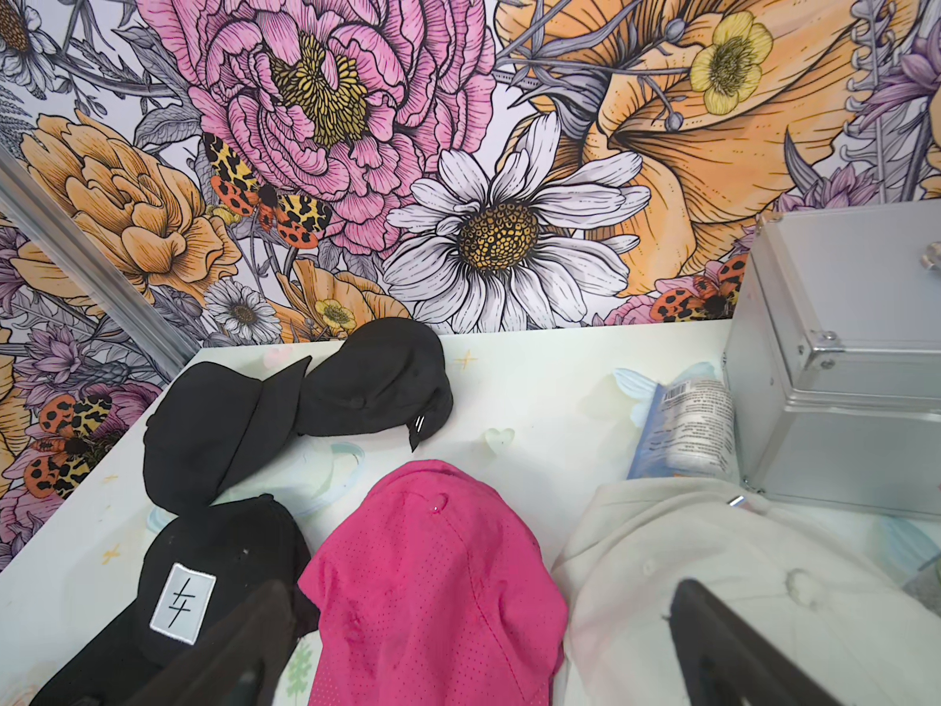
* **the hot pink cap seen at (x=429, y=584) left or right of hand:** left
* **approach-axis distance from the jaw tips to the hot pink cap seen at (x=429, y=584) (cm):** 11.1
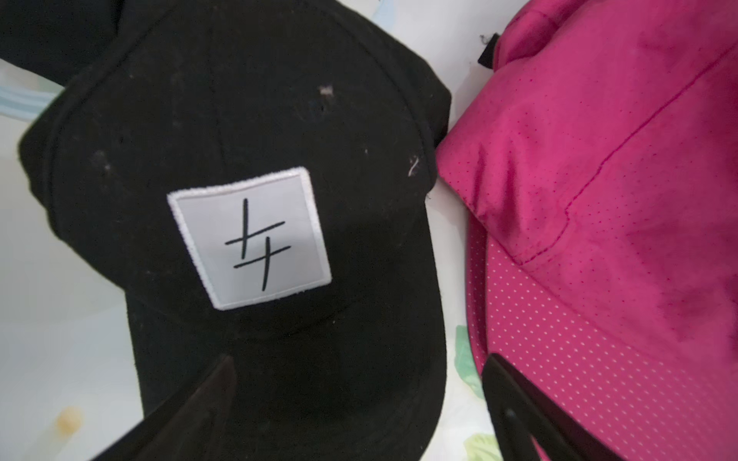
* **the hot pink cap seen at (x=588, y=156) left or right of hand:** right
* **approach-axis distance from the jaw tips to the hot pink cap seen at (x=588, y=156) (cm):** 6.0
